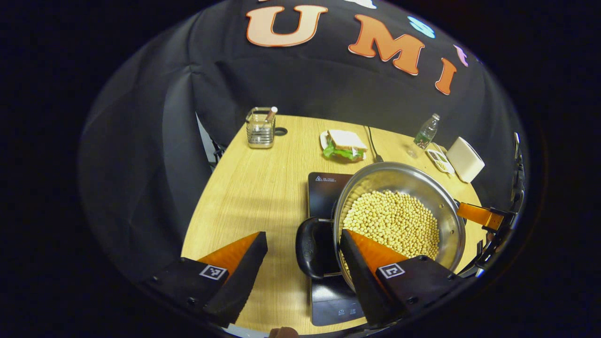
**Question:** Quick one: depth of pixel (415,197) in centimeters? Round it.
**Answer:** I'd estimate 23 centimeters.

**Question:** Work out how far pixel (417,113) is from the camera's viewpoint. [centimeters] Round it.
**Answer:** Depth: 56 centimeters.

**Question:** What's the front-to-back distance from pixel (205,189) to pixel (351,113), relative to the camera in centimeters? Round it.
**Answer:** Pixel (351,113) is farther by 33 centimeters.

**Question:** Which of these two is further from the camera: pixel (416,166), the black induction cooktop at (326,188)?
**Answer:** I think pixel (416,166).

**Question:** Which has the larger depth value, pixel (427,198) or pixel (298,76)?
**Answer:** Pixel (298,76), by depth.

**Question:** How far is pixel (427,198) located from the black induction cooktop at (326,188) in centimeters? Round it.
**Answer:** Best guess: 22 centimeters.

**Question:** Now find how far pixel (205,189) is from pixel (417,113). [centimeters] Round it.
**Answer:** 97 centimeters

